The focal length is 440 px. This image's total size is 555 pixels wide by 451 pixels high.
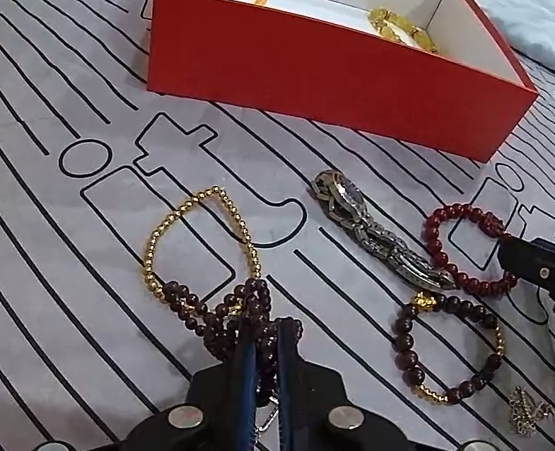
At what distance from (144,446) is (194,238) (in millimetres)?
124

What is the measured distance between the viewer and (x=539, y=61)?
422 millimetres

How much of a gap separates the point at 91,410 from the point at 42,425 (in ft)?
0.067

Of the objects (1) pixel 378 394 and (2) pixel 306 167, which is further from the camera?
(2) pixel 306 167

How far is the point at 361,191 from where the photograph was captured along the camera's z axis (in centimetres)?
22.9

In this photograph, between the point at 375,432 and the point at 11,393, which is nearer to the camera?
the point at 375,432

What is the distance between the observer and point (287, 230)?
20.3cm

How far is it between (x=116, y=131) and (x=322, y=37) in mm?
115

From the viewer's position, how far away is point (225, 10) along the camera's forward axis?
0.619 feet

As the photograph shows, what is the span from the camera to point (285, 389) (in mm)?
89

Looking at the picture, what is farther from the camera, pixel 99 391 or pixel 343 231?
pixel 343 231

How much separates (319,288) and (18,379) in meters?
0.131

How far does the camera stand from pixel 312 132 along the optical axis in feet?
0.800

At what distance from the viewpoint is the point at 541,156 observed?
30.3 cm

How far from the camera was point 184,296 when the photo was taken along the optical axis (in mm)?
168

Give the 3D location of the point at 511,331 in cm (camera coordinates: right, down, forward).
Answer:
(12.5, 5.7, 20.4)

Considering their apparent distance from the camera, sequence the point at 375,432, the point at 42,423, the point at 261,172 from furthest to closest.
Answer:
1. the point at 261,172
2. the point at 42,423
3. the point at 375,432

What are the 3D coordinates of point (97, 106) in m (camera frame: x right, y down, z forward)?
(-0.097, -0.064, 0.215)

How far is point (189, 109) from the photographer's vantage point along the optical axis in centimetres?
23.1

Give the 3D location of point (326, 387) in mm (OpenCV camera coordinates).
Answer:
(11, 35, 90)

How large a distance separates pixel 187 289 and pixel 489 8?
16.96 inches

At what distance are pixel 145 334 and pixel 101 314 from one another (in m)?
0.019

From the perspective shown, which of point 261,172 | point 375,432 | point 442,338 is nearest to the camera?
point 375,432
